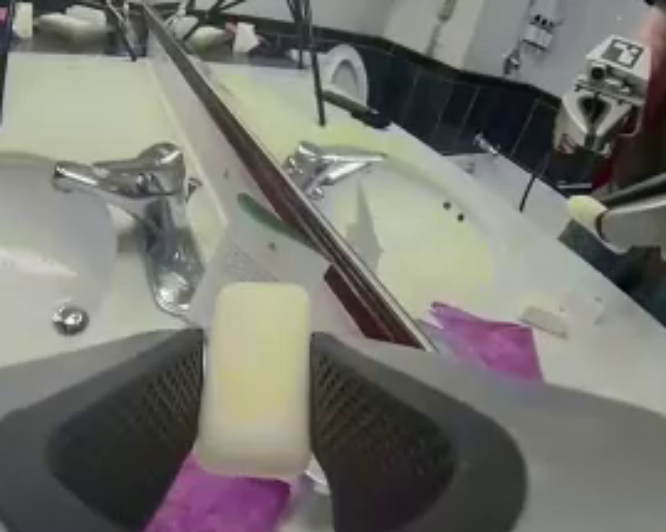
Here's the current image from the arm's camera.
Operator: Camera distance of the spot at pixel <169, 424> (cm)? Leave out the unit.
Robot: 10
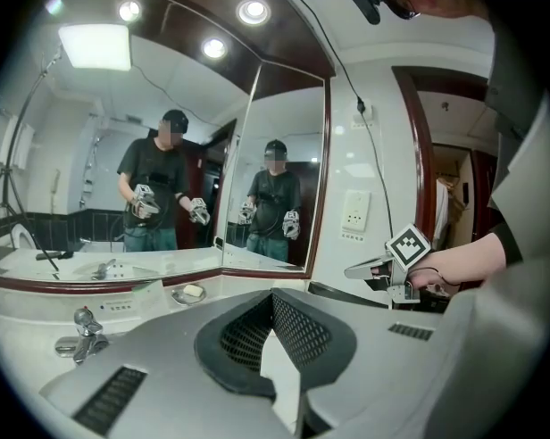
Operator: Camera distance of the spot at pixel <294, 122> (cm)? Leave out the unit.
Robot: 74
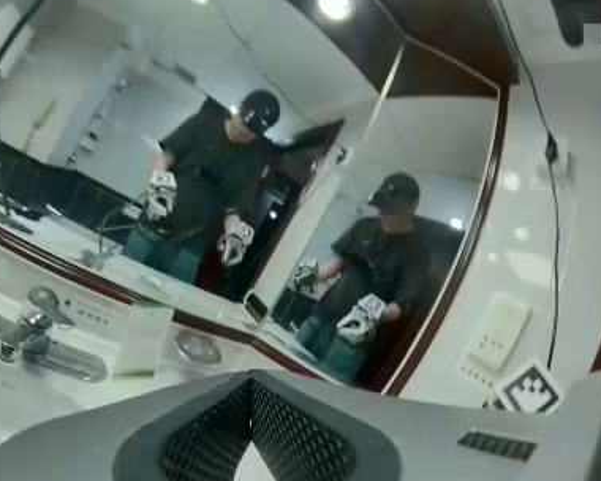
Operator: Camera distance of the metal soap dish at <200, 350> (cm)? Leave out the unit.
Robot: 43
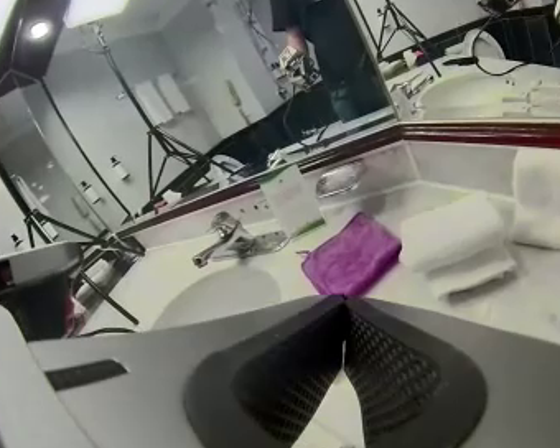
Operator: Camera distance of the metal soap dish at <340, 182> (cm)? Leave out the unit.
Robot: 46
